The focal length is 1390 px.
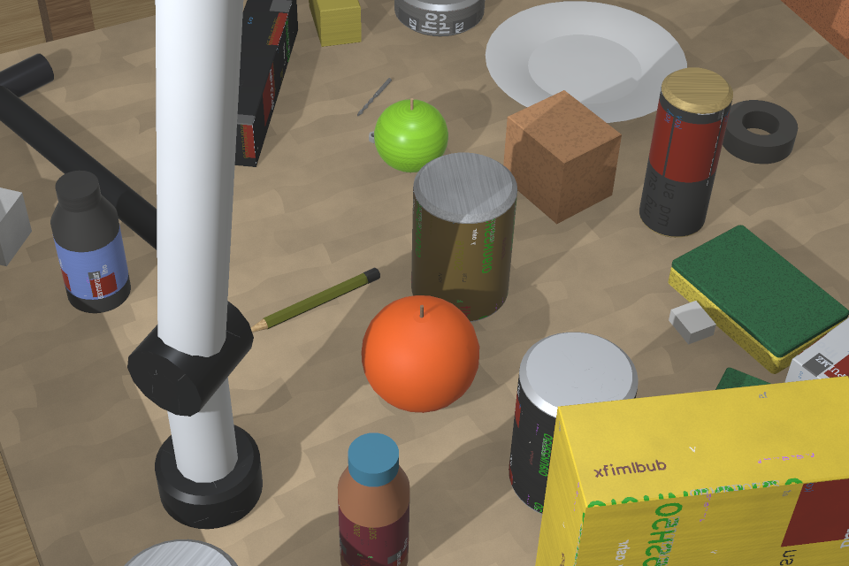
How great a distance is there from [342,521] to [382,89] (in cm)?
49.7

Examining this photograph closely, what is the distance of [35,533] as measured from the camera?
90.4 centimetres

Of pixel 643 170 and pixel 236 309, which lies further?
pixel 643 170

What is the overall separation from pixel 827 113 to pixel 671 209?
23.3 cm

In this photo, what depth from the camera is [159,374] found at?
0.809m

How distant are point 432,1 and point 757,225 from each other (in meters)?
0.367

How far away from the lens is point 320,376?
1.002 meters

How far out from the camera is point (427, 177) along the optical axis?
989mm

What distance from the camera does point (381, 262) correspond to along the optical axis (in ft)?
3.558

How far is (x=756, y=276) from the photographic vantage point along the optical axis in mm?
1047

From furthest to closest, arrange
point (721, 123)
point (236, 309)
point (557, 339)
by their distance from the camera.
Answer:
point (721, 123) → point (557, 339) → point (236, 309)

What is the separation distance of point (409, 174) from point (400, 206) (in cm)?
4.0

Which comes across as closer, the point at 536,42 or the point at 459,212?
the point at 459,212

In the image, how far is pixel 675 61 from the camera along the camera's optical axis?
125.2 centimetres

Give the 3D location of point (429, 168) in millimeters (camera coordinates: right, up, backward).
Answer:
(3, 82, -996)

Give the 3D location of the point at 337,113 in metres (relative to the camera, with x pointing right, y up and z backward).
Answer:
(-0.076, 0.147, -1.211)

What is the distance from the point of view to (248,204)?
3.698ft

